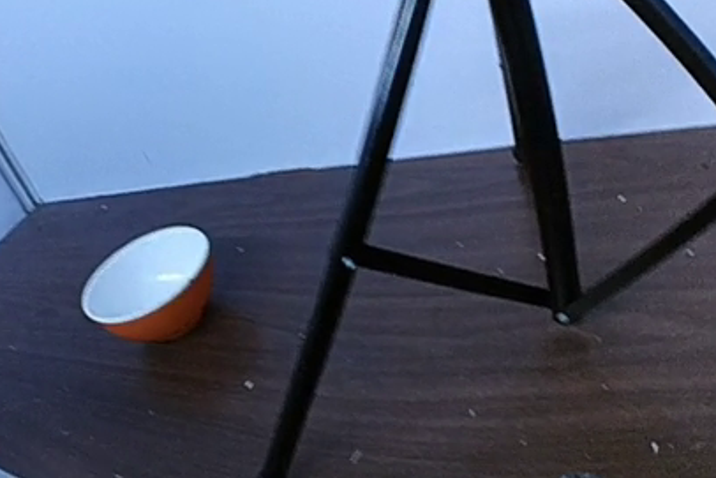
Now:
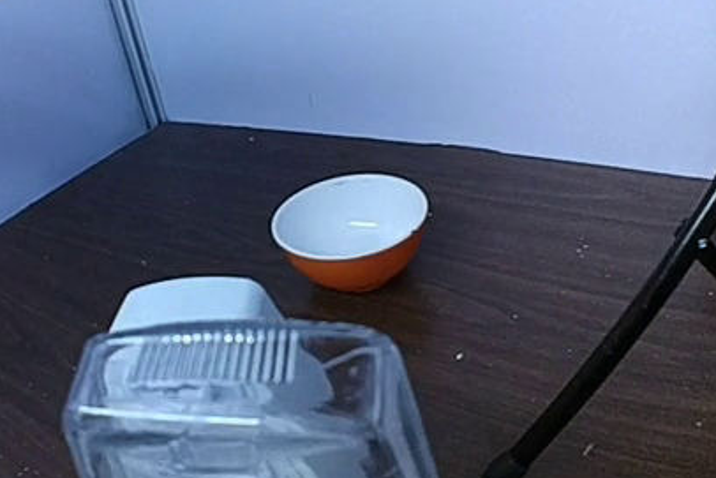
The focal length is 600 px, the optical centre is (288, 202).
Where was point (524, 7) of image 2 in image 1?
[293, 30]
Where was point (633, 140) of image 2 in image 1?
[432, 126]
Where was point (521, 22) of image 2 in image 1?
[294, 44]
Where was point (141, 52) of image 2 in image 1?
[1, 145]
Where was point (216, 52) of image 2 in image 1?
[58, 133]
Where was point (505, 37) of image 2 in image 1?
[285, 62]
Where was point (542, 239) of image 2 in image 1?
hidden
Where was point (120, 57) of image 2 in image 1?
out of view
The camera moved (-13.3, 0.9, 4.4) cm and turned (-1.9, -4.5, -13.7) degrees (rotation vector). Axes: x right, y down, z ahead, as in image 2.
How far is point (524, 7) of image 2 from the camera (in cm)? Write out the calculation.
Match in image 1: (293, 30)
Lens distortion: too large to triangulate
Estimated depth: about 52.0 cm
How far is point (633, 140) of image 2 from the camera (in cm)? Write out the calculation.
Match in image 1: (432, 126)
Lens distortion: too large to triangulate
Estimated depth: about 50.8 cm
